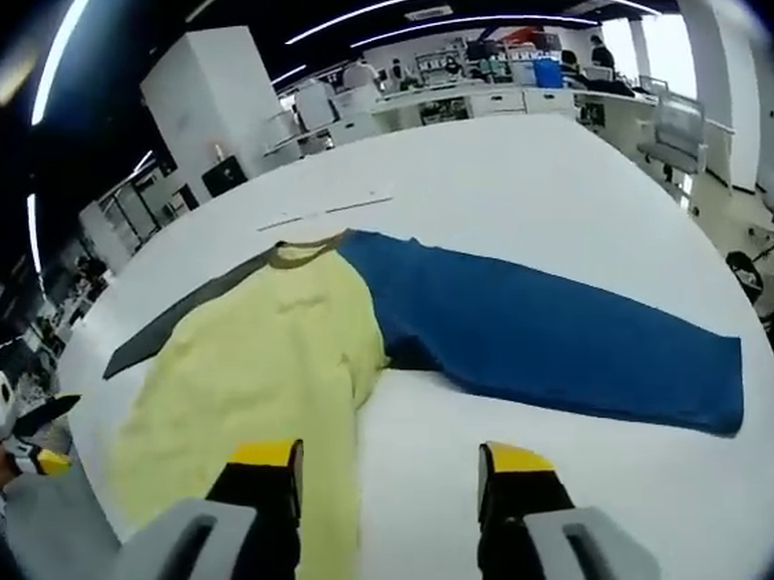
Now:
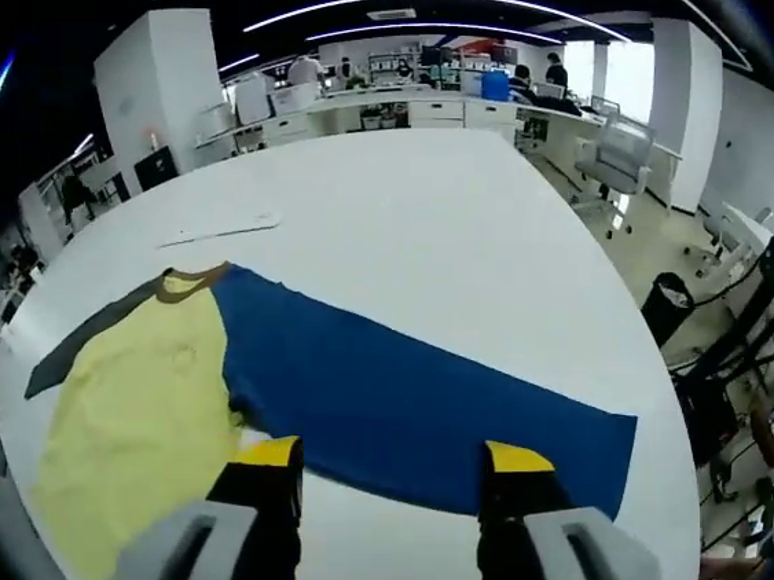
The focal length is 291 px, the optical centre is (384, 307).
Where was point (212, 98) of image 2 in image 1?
[271, 108]
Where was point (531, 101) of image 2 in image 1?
[585, 85]
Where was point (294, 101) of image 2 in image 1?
[356, 103]
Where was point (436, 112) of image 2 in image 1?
[497, 104]
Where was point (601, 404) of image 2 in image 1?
[710, 328]
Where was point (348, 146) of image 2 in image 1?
[430, 133]
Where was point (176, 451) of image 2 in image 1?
[316, 399]
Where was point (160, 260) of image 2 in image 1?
[264, 239]
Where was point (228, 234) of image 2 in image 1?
[341, 209]
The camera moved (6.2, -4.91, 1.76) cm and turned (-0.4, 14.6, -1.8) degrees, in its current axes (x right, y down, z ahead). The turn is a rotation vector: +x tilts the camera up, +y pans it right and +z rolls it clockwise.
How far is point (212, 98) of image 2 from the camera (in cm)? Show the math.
Match in image 1: (271, 108)
Lens distortion: too large to triangulate
Estimated depth ≈ 210.1 cm
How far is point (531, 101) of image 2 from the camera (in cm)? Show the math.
Match in image 1: (585, 85)
Lens distortion: too large to triangulate
Estimated depth ≈ 165.8 cm
